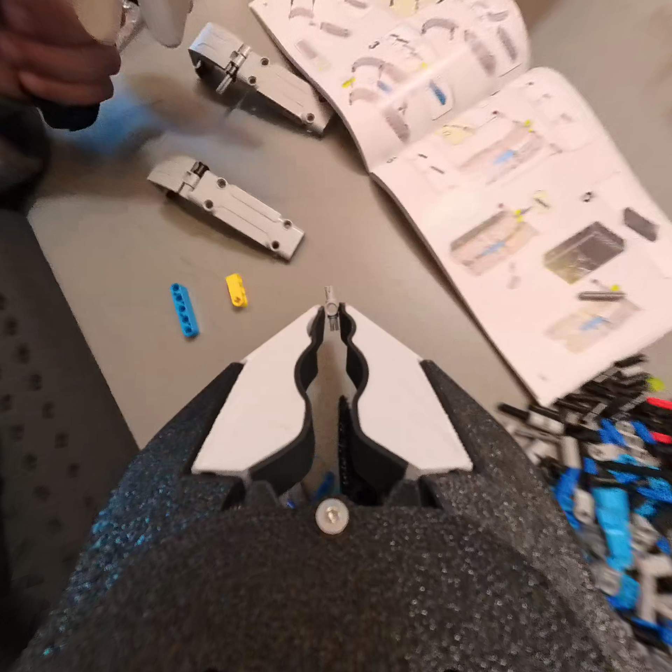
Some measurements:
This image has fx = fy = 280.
Question: Distance, the surface at <539, 456> to the surface at <238, 229>?
(A) 105 mm
(B) 228 mm
Answer: B

Question: Which one's nearer, the surface at <470, 475> or the surface at <238, 229>?
(A) the surface at <238, 229>
(B) the surface at <470, 475>
Answer: B

Question: the depth at the surface at <2, 235>?
(A) 102 mm
(B) 51 mm
(C) 205 mm
(D) 412 mm
Answer: C

Question: How far is the surface at <470, 475> located from the surface at <58, 330>?
(A) 175 mm
(B) 262 mm
Answer: B

Question: What distance separates the surface at <165, 455> from the surface at <2, 235>?
(A) 410 mm
(B) 171 mm
(C) 264 mm
(D) 636 mm
Answer: C

Question: Given 90 mm, is the surface at <539, 456> nearer the camera than that?
(A) No
(B) Yes
Answer: A

Question: How much deeper does the surface at <58, 330> sit in the image than the surface at <165, 455>?
(A) 130 mm
(B) 75 mm
Answer: A

